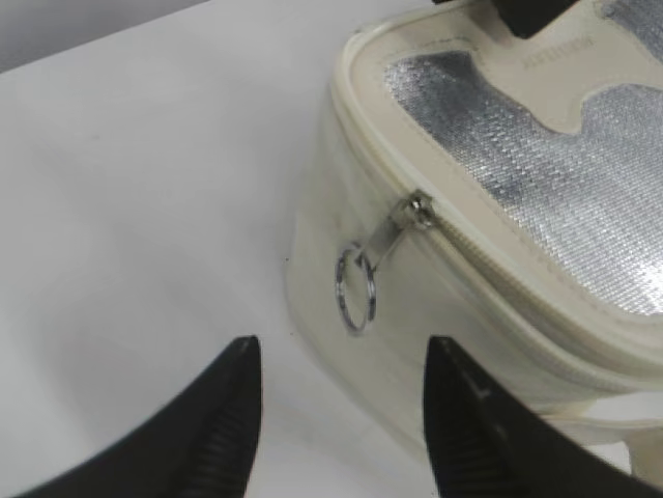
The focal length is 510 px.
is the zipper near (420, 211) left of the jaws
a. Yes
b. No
b
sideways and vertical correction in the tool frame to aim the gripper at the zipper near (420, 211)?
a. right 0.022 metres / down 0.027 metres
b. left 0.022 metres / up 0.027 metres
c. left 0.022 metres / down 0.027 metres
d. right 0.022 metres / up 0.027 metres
d
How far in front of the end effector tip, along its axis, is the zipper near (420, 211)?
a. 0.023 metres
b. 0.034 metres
b
